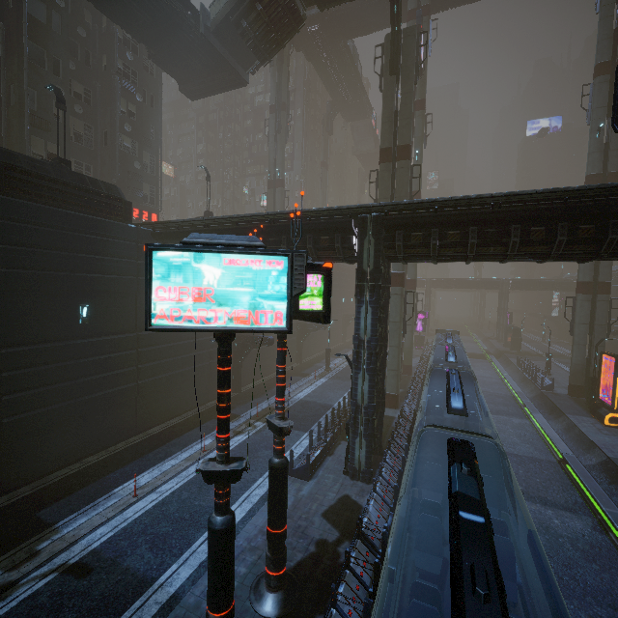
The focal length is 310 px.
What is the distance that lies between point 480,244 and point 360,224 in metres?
4.80

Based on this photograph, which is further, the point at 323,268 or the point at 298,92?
the point at 298,92

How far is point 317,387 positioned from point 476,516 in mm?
23262

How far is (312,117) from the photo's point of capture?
206 ft

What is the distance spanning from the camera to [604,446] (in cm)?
1830

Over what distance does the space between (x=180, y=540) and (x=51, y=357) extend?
9.58 m

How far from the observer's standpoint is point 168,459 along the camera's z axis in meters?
15.5

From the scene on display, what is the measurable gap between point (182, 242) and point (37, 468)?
15.0 metres

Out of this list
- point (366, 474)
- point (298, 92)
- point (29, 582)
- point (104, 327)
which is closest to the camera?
point (29, 582)

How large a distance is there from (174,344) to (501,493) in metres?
18.3

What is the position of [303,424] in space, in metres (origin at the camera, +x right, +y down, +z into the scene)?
(-0.34, 7.48, 20.03)

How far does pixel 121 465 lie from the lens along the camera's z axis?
48.5ft

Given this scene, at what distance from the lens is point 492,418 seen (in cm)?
2477

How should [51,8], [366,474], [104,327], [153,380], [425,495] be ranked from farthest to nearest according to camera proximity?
[51,8] → [153,380] → [104,327] → [366,474] → [425,495]

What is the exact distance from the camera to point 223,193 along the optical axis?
62031 millimetres

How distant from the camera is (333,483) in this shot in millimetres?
13969

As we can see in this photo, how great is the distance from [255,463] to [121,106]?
30009 millimetres

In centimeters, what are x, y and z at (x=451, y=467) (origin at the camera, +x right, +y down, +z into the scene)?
(293, 327, 636)

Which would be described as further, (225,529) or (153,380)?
(153,380)

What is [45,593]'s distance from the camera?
28.2ft

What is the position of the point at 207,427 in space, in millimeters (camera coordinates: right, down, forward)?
(-6326, 7345, 19188)

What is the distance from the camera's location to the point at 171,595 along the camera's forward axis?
866cm

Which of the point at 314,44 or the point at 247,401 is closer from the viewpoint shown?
the point at 247,401
